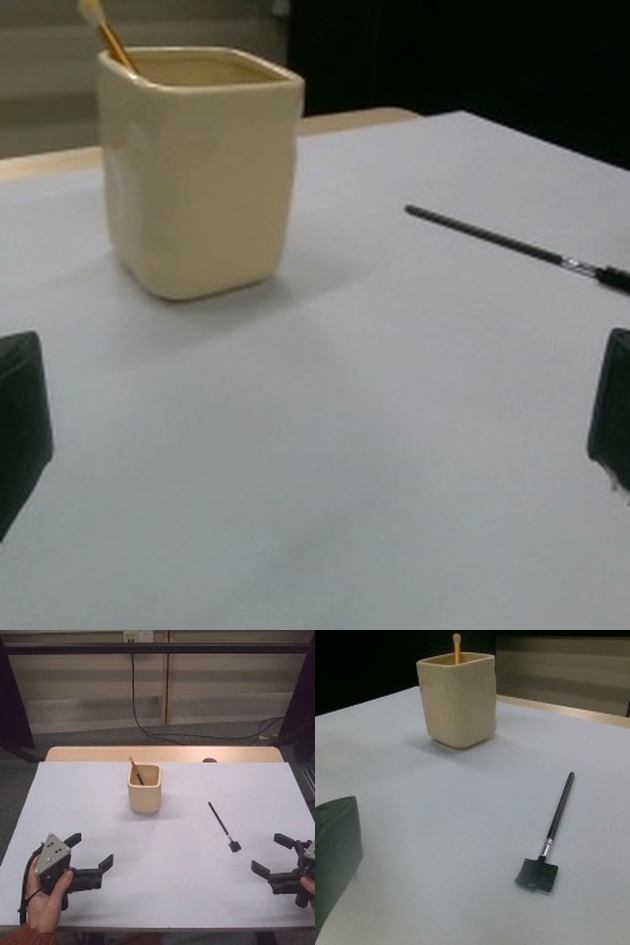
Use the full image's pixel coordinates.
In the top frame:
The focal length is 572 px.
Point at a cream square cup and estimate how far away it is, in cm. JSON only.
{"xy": [198, 172], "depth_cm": 25.4}
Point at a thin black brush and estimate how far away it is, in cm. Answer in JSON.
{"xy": [524, 251], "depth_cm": 38.4}
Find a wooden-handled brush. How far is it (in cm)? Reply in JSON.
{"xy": [103, 35], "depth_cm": 27.1}
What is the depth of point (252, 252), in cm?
30.1
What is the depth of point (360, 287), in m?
0.330
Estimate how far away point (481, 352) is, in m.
0.289
